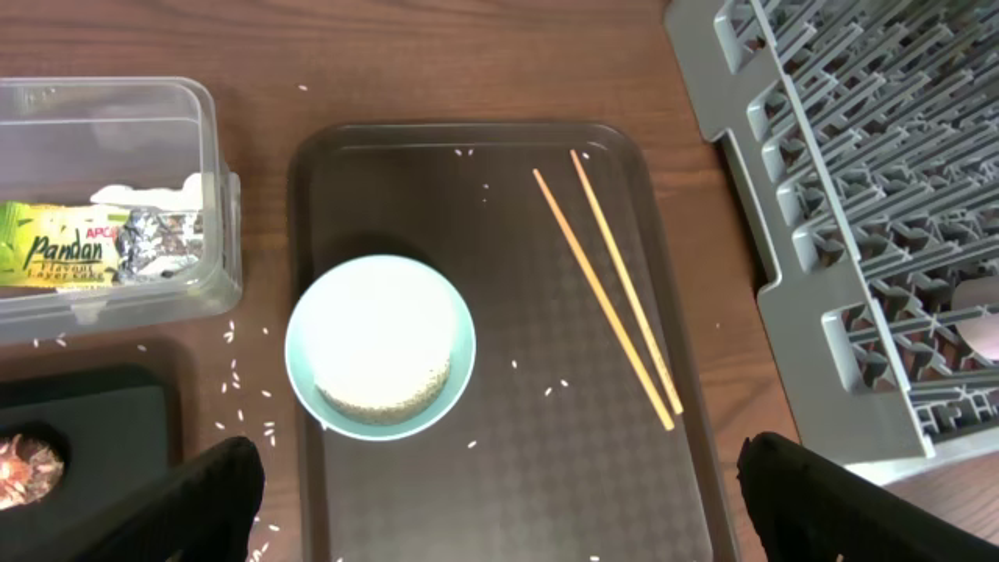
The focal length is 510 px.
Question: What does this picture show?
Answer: A wooden table seen from above holds a dark tray with a pale bowl and two thin sticks, next to a clear container with a wrapper in it and a grey rack.

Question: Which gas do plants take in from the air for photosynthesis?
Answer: Carbon dioxide

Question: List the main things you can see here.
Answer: Tray, round bowl, two sticks, clear container, wrapper, grey rack

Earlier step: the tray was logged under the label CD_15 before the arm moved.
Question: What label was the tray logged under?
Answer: The tray was logged under the label CD_15.

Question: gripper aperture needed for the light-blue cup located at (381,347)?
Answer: 12.0 cm

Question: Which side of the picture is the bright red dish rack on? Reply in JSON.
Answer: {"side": "right", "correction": "the rack is grey, not bright red"}

